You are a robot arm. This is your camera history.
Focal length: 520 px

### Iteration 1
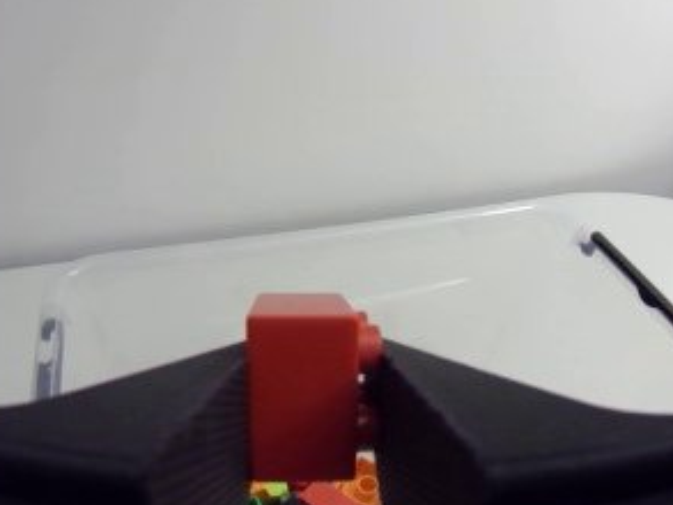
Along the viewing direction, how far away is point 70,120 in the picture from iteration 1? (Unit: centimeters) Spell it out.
Forty-one centimetres

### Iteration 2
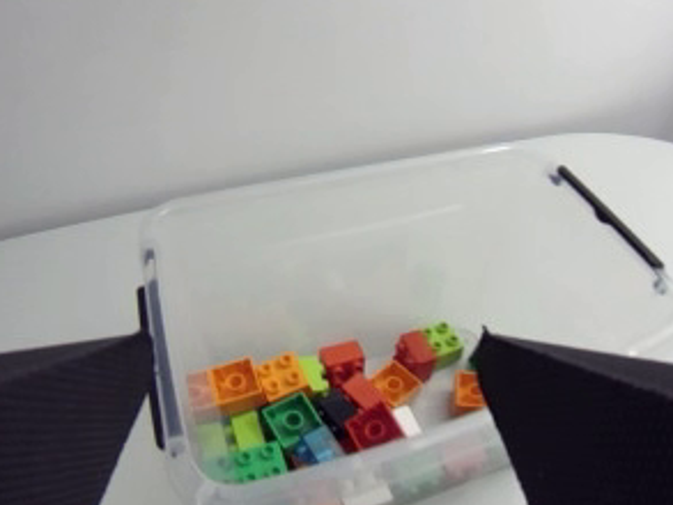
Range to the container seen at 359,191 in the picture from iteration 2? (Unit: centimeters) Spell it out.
Thirty-three centimetres
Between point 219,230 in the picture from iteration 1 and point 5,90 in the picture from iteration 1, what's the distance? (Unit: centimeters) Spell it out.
Twenty-six centimetres
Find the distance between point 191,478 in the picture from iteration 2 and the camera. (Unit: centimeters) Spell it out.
Eighteen centimetres
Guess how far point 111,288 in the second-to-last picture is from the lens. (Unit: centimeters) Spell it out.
Twenty-two centimetres
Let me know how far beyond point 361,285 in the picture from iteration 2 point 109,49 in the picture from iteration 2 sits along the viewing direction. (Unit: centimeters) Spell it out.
Seven centimetres
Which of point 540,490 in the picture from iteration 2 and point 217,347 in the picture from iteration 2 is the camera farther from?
Point 217,347 in the picture from iteration 2
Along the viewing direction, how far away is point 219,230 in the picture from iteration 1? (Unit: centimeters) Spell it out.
Fifty-four centimetres
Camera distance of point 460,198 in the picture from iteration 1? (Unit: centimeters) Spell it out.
Sixty-three centimetres
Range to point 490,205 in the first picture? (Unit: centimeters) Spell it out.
Sixty-three centimetres
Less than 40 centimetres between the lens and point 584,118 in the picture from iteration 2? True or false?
False
